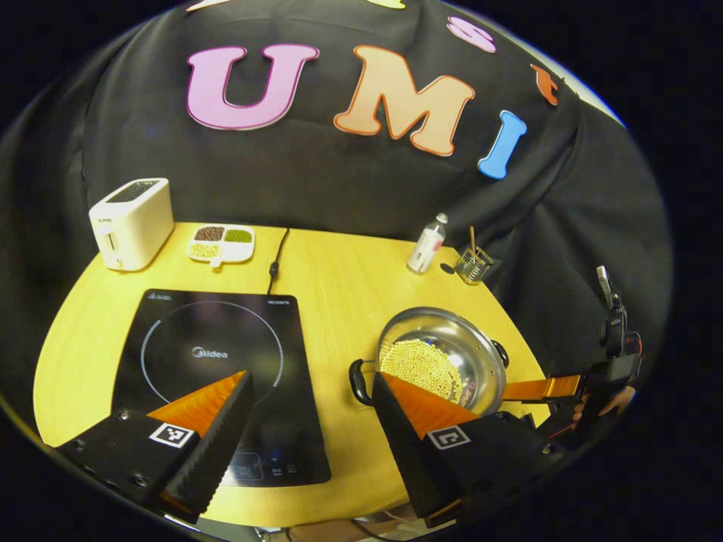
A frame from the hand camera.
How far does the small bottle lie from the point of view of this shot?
~58.3 centimetres
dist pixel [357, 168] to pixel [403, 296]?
~36.3 centimetres
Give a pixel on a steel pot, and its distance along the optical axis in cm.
[452, 330], 42.2 centimetres
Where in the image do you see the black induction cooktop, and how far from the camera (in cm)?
[209, 331], 27.4 centimetres
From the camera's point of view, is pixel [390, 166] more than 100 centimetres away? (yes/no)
no
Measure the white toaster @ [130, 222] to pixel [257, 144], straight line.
~33.3 centimetres
